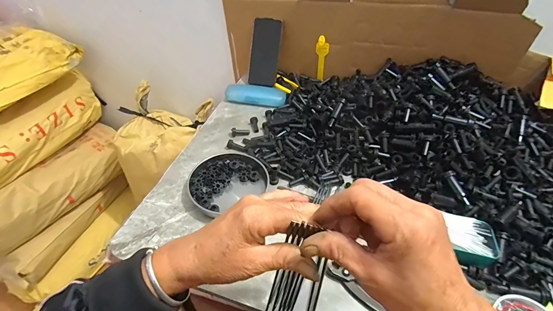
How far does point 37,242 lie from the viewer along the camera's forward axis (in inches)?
39.80

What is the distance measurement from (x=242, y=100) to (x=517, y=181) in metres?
0.594

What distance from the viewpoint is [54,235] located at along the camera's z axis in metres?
1.049

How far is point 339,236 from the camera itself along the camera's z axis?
0.208 m

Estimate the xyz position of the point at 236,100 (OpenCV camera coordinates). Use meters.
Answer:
(-0.102, -0.141, 0.745)

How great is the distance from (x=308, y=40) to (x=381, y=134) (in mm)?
357

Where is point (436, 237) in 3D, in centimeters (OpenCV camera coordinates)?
(10.2, 5.2, 18.4)

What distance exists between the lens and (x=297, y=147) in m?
0.607

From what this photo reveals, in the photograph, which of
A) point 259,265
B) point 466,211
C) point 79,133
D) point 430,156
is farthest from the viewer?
point 79,133

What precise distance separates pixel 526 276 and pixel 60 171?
129.5 cm

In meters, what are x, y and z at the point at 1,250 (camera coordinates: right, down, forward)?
(-0.873, 0.304, 0.897)

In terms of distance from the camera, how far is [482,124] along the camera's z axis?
1.954 ft

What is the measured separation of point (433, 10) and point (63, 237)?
1.373 metres

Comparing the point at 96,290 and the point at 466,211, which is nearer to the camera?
the point at 96,290

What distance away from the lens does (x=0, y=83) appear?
0.827 metres

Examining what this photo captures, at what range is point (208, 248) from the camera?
0.237m

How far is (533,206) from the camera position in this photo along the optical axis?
48.8 cm

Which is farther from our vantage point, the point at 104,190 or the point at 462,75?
the point at 104,190

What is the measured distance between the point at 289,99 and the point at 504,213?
0.485m

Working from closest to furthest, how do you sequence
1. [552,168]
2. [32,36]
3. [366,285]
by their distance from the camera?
1. [366,285]
2. [552,168]
3. [32,36]

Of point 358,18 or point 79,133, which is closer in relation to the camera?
point 358,18

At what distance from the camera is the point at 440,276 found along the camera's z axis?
179mm

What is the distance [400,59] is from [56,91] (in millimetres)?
1152
